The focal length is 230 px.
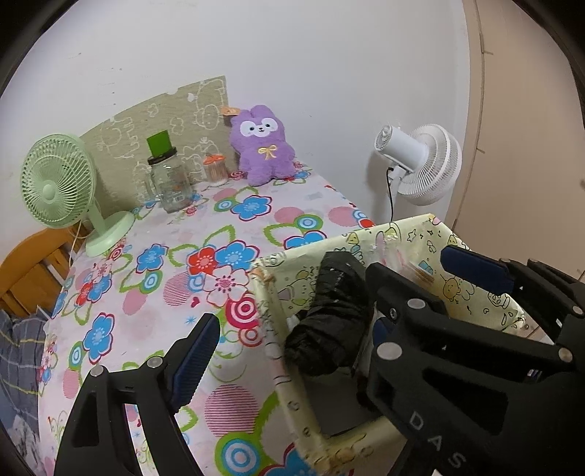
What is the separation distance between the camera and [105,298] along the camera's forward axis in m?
0.29

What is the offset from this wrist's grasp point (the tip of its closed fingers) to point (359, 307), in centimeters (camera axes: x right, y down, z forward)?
(4.7, 0.2, 2.5)

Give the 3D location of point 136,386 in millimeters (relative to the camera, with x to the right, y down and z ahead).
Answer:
(-58, 48, 56)

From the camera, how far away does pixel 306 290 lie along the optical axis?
206 mm

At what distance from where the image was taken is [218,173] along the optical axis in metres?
0.51

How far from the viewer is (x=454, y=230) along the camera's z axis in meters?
1.03

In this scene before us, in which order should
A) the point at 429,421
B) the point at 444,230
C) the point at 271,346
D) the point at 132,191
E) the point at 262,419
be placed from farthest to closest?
the point at 132,191 → the point at 444,230 → the point at 262,419 → the point at 271,346 → the point at 429,421

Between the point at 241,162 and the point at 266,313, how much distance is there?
1.465 feet

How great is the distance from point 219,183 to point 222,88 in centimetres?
26.2

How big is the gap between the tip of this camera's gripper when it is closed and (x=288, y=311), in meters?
0.09

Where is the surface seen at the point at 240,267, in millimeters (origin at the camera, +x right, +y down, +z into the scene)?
(-77, 16, 313)

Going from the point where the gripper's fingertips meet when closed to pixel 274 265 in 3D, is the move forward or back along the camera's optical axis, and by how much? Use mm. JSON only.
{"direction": "forward", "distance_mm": 49}

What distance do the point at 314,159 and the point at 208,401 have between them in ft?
2.23

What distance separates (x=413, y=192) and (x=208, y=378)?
0.68 metres

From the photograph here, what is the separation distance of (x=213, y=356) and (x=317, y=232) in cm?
23.4

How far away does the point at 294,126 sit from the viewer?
57.5cm

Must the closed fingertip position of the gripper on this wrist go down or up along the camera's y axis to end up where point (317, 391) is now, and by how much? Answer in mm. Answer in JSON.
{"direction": "down", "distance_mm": 86}

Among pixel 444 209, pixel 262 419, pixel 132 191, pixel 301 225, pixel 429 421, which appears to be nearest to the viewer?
pixel 429 421

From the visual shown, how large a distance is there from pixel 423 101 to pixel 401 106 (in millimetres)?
135

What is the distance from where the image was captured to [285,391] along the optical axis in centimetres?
10.5

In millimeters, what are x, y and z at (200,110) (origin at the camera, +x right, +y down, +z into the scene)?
(-241, -374, 452)

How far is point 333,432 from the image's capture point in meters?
0.15

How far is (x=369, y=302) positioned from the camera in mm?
162

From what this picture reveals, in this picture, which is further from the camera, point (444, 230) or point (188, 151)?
point (188, 151)

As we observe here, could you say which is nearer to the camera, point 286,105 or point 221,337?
point 221,337

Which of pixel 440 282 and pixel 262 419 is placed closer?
pixel 262 419

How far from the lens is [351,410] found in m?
0.16
